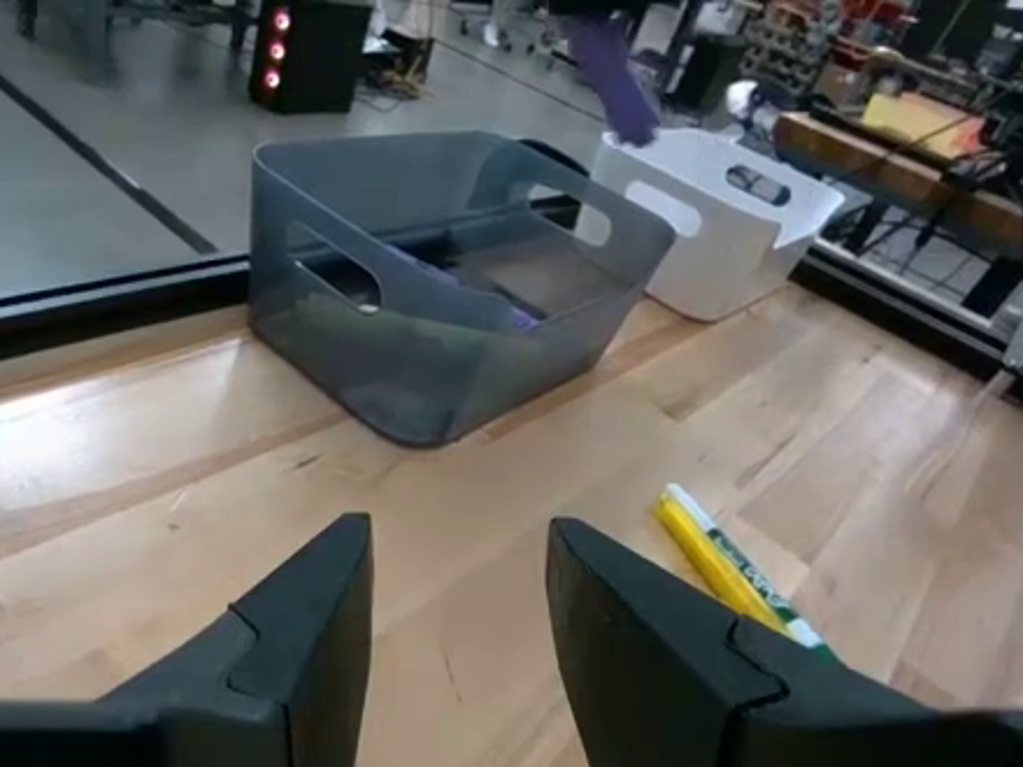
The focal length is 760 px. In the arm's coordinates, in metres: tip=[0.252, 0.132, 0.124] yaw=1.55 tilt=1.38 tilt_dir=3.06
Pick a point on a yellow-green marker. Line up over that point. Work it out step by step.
Yellow-green marker: pixel (780, 603)
Going straight down, the gripper lands: below the image
Offset right in the image ≈ 0.172 m
Offset up in the image ≈ 0.132 m
Image right, in the arm's axes = (cos(yaw), sin(yaw)) = (cos(1.55), sin(1.55)) = (0.021, 1.000)
Image up, in the arm's axes = (-sin(yaw), cos(yaw)) = (-1.000, 0.021)
Move = offset right * image right + offset up * image up = 0.172 * (0.021, 1.000) + 0.132 * (-1.000, 0.021) = (-0.128, 0.175) m
Target = tip + move = (0.252, 0.132) + (-0.128, 0.175) = (0.124, 0.307) m
Distance to move = sqrt((-0.128)^2 + 0.175^2) = 0.217 m
Lined up before the move (within 0.02 m)? 0.217 >= 0.02, so no
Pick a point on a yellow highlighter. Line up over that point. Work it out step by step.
Yellow highlighter: pixel (717, 570)
Going straight down, the gripper lands: below the image
Offset right in the image ≈ 0.151 m
Offset up in the image ≈ 0.145 m
Image right, in the arm's axes = (cos(yaw), sin(yaw)) = (cos(1.55), sin(1.55)) = (0.021, 1.000)
Image up, in the arm's axes = (-sin(yaw), cos(yaw)) = (-1.000, 0.021)
Move = offset right * image right + offset up * image up = 0.151 * (0.021, 1.000) + 0.145 * (-1.000, 0.021) = (-0.142, 0.154) m
Target = tip + move = (0.252, 0.132) + (-0.142, 0.154) = (0.110, 0.286) m
Distance to move = sqrt((-0.142)^2 + 0.154^2) = 0.209 m
Lined up before the move (within 0.02 m)? 0.209 >= 0.02, so no
